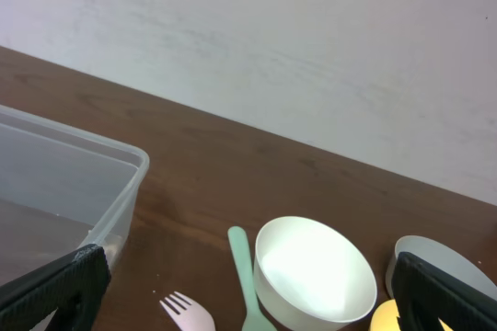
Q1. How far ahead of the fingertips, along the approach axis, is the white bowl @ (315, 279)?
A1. About 17.3 cm along the axis.

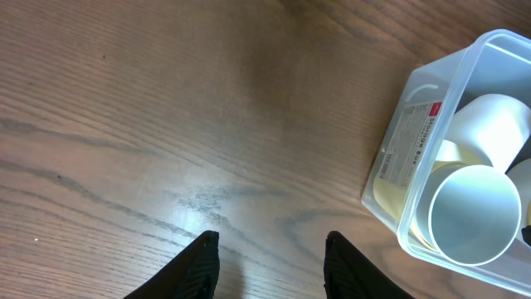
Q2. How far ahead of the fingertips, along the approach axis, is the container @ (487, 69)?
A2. About 16.8 cm along the axis.

